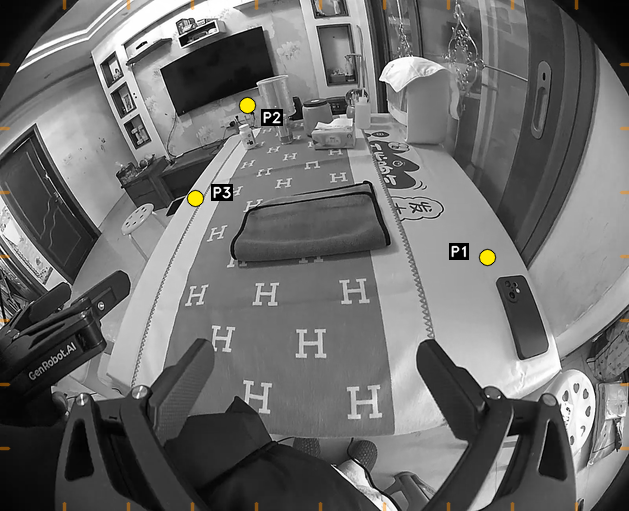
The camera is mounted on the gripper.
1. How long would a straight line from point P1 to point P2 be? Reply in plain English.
Straight-line distance, point P1 to point P2: 245.5 cm.
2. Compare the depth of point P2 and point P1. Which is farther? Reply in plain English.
Ranking point P2 and point P1 by depth, the farther comes out as point P2.
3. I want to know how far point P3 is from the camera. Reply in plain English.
The camera sees point P3 at a depth of 68.2 cm.
